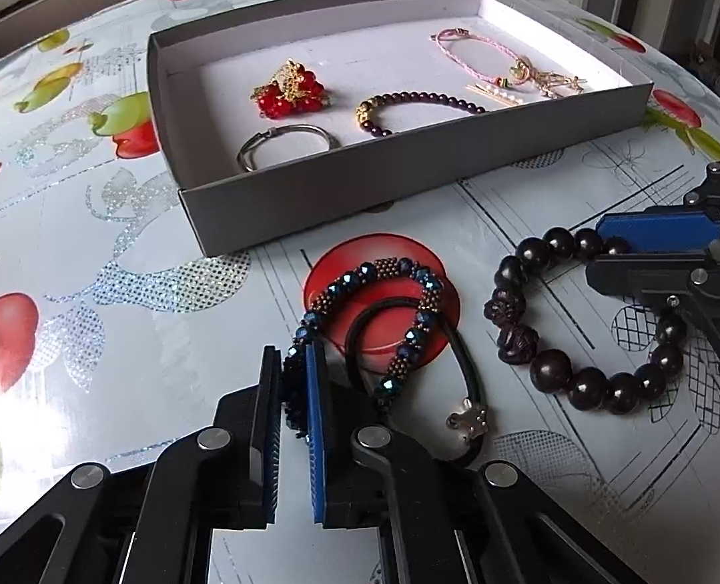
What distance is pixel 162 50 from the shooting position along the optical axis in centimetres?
22.6

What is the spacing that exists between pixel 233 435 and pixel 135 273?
0.10 m

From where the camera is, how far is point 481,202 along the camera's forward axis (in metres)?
0.18

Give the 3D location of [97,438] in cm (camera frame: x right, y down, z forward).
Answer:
(-8.6, 5.3, 11.3)

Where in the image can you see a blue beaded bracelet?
(403, 285)

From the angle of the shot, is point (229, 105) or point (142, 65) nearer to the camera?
point (229, 105)

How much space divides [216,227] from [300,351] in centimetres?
5.4

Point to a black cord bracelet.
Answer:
(462, 356)

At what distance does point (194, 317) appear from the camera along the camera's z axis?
142 mm

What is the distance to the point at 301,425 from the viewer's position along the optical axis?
12.0 centimetres

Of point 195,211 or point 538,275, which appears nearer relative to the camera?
point 195,211

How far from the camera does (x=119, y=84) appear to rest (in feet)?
0.81

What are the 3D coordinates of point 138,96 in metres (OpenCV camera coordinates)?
(-0.152, -0.137, 0.234)

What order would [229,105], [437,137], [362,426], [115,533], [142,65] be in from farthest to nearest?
[142,65] → [229,105] → [437,137] → [362,426] → [115,533]

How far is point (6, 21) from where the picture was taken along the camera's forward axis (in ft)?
1.73

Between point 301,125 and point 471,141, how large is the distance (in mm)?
89

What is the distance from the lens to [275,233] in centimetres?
15.6

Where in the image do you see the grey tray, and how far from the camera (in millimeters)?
[363, 199], 163 millimeters

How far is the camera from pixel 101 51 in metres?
0.30

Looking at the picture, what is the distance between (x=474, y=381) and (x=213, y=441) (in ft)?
0.28
